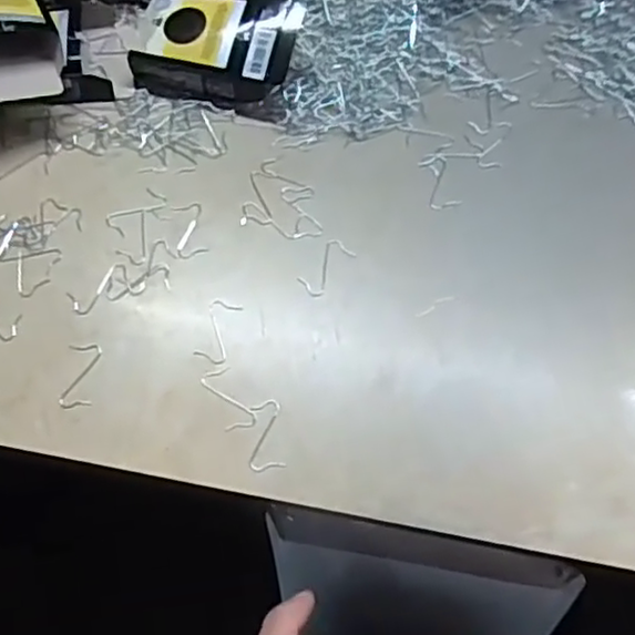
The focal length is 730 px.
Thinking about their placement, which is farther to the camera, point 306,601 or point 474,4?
point 474,4

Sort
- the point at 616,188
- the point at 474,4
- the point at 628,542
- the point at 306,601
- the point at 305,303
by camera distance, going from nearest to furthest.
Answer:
the point at 306,601 → the point at 628,542 → the point at 305,303 → the point at 616,188 → the point at 474,4

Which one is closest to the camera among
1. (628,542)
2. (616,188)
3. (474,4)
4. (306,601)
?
(306,601)

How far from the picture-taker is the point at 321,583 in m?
0.366

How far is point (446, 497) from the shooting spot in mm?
347

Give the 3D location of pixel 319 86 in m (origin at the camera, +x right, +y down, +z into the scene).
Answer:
(0.001, -0.140, 0.448)

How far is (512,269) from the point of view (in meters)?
0.406

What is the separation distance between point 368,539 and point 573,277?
176 millimetres

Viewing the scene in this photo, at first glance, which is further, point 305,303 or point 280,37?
point 280,37

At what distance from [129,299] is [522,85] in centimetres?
26.9

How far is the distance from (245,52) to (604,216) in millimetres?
223

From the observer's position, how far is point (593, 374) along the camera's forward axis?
1.252 ft

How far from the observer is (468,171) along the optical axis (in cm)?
42.8

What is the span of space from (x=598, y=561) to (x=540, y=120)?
0.250m

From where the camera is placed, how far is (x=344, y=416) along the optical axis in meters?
0.362

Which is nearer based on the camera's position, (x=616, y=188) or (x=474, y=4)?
(x=616, y=188)

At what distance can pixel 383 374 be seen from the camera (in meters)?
0.374

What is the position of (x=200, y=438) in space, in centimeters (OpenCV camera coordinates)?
(-5.8, 6.0, 35.3)

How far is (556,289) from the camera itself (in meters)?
0.401

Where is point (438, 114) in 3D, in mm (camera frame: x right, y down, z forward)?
(71, -121, 448)

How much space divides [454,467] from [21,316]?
0.777ft

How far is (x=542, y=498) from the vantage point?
0.349m

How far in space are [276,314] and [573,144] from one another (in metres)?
0.202
